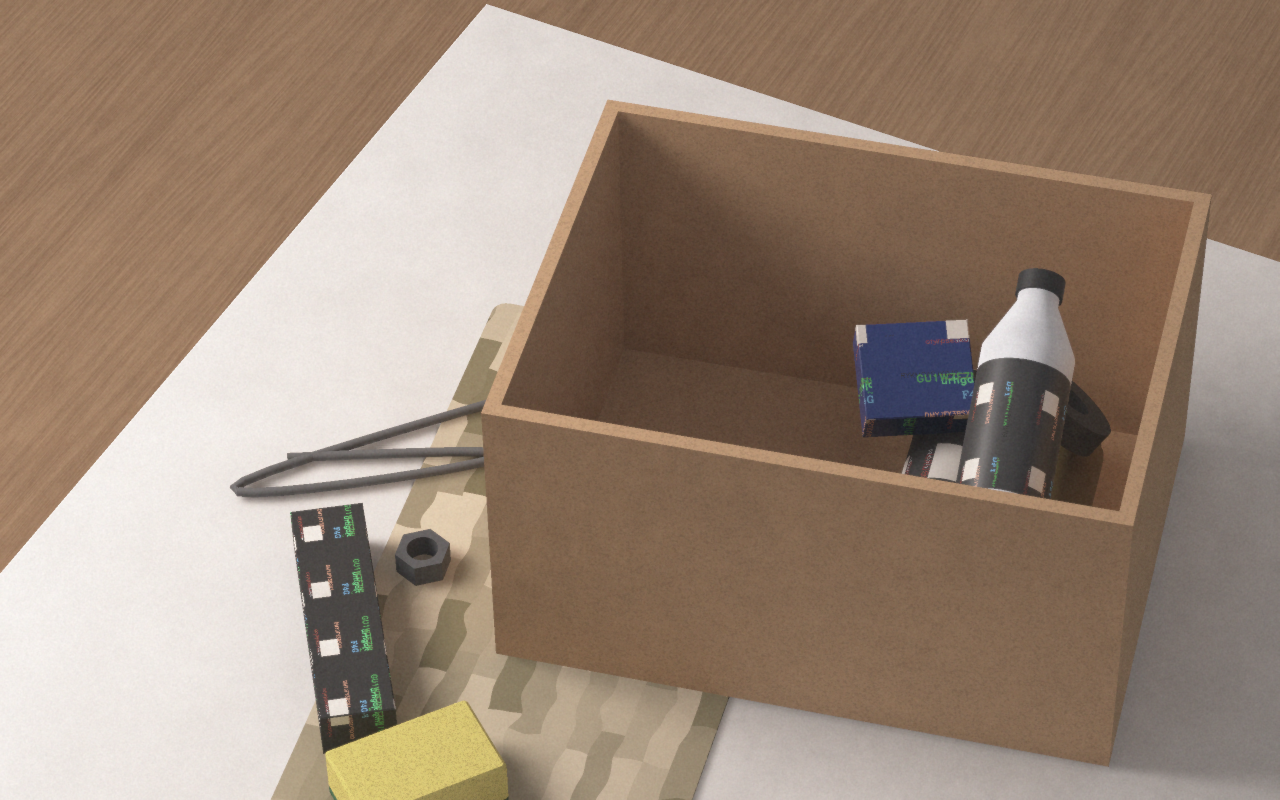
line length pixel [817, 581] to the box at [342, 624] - 32 cm
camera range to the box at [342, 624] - 260 cm
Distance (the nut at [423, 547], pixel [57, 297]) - 142 cm
